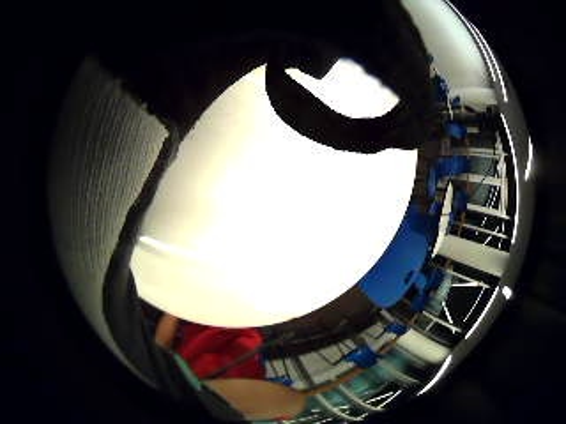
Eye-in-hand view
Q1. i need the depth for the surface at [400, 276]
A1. 0.390m

